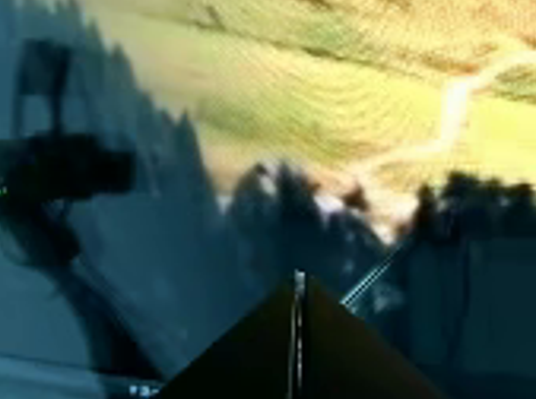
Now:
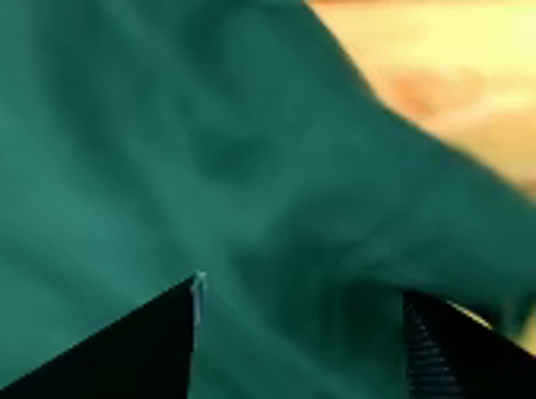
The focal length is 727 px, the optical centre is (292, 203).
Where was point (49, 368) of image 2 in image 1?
on the gripper
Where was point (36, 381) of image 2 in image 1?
on the gripper
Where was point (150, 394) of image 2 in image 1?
on the gripper
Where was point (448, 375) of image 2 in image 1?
on the gripper
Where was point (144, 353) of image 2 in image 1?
on the gripper
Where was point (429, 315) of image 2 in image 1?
on the gripper
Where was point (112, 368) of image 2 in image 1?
on the gripper
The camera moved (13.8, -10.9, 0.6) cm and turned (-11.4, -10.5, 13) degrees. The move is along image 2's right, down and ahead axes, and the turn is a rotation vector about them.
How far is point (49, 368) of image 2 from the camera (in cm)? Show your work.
In image 1: it moves with the camera, so can't triangulate
Depth by eye ≈ 14.0 cm
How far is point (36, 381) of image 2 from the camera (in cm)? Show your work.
In image 1: it moves with the camera, so can't triangulate
Depth by eye ≈ 13.4 cm
